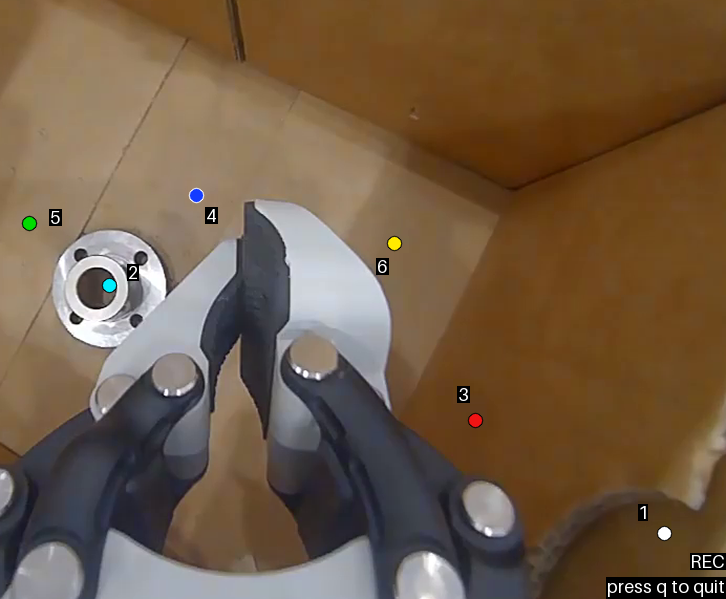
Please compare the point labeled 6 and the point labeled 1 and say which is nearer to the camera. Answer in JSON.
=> {"result": "point labeled 1"}
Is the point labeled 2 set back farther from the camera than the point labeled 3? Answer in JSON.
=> {"result": true}
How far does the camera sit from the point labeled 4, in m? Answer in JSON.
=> {"result_m": 0.23}
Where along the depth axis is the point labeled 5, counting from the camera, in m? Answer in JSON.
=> {"result_m": 0.21}
